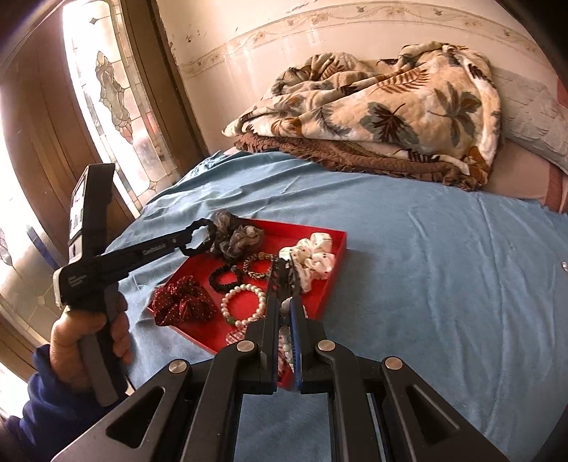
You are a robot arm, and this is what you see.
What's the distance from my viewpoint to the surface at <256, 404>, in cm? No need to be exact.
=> Close to 19 centimetres.
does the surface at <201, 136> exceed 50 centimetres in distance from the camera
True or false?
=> True
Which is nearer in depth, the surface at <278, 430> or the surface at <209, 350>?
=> I'd say the surface at <278, 430>.
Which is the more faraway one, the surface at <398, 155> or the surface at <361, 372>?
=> My answer is the surface at <398, 155>.
